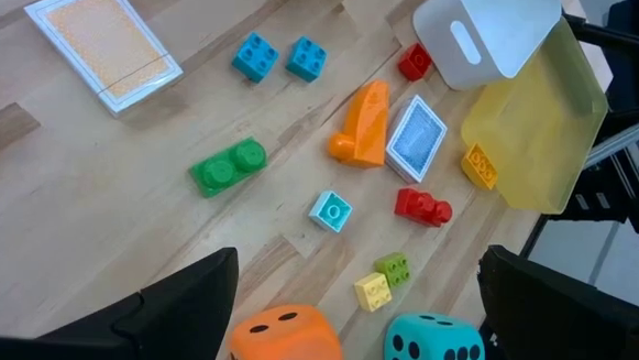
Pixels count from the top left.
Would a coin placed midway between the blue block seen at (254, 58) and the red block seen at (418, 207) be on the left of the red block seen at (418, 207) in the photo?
yes
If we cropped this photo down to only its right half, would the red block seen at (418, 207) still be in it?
yes
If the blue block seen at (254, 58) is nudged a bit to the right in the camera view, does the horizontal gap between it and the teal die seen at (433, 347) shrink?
yes
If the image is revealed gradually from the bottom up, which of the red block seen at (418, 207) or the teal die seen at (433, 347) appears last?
the red block
